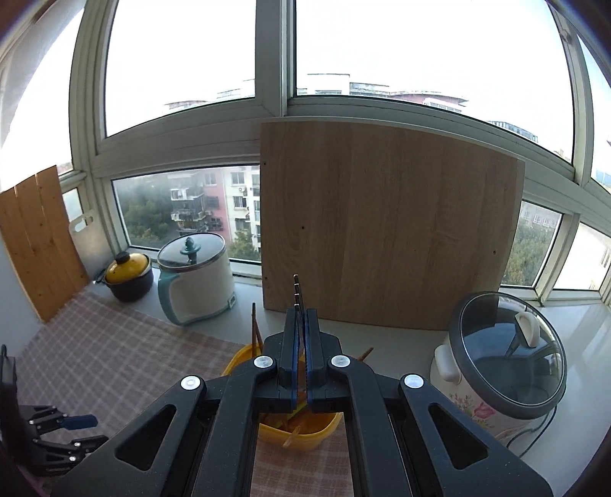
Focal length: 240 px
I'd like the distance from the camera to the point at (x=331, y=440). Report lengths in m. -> 0.276
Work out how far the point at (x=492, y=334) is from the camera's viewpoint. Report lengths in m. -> 0.292
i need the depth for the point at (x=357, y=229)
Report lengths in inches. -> 16.9
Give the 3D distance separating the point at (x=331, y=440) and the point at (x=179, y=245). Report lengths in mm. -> 518
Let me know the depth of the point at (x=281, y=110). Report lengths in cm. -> 40.5
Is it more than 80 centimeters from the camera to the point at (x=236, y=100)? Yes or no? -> no
